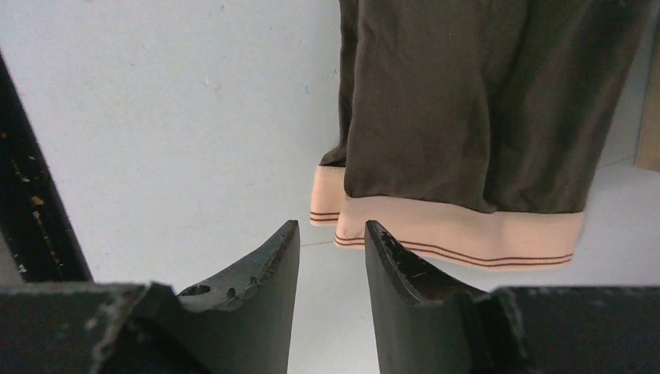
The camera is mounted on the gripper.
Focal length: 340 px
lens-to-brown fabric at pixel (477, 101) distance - 16.4cm
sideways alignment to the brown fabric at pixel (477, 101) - 7.2cm to the right
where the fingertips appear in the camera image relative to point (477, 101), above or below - below
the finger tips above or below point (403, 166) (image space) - below
